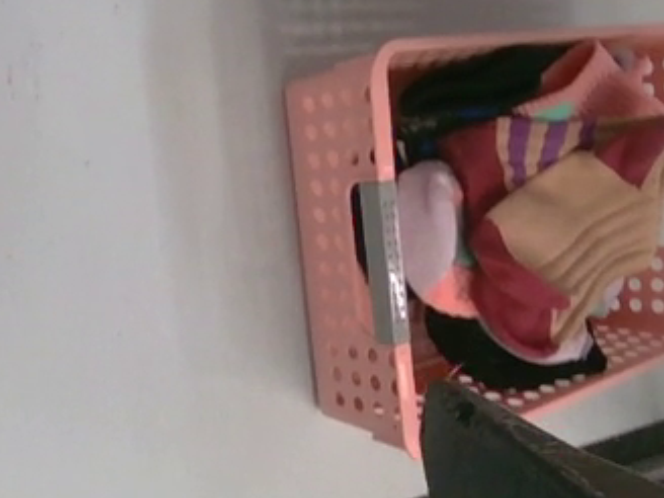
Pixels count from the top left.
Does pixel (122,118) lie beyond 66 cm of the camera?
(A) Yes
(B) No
B
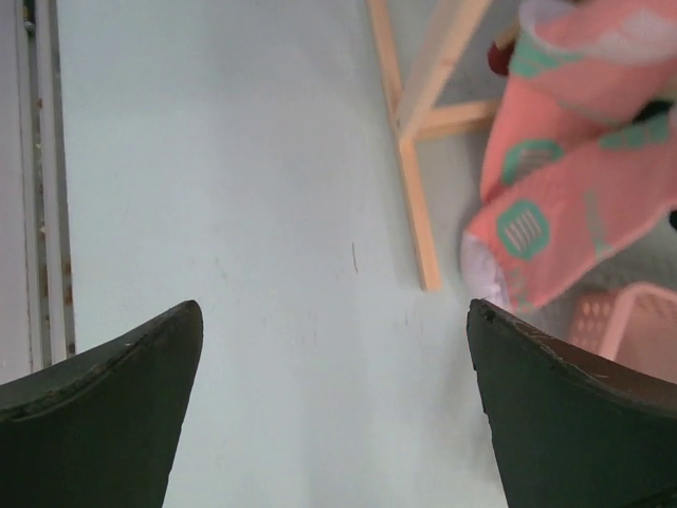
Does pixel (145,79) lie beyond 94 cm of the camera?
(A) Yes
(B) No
B
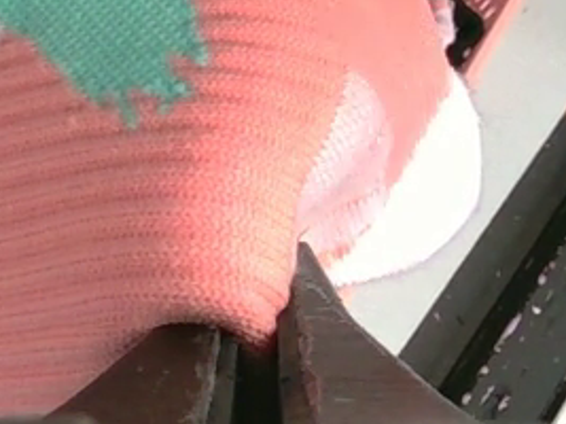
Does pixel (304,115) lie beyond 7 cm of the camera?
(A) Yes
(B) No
A
